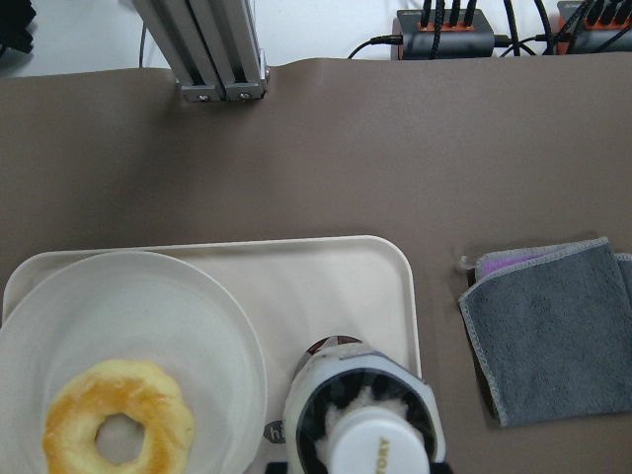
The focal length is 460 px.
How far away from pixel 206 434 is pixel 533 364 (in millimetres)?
244

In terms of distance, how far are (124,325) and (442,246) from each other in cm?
25.1

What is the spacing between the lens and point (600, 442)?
33.6cm

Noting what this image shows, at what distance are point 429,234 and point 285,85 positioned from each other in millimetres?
169

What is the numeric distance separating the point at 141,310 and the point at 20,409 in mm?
108

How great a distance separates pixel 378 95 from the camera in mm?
379

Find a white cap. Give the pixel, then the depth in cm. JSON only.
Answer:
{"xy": [379, 447], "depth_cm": 15.6}

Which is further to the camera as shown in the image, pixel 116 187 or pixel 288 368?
pixel 116 187

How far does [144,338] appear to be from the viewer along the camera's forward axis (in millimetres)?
342

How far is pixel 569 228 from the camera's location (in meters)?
0.36

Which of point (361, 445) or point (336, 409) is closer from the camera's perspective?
point (361, 445)

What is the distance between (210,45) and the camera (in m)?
0.30

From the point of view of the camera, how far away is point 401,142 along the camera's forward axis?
1.221 ft

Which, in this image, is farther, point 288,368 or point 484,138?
point 484,138

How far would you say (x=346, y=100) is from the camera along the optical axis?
0.38 meters

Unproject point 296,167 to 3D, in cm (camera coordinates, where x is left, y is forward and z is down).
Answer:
(1.7, 36.9, -5.5)

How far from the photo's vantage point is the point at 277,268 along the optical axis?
0.35 meters

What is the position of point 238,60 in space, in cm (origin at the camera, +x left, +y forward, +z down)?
(5.6, 32.4, -12.4)
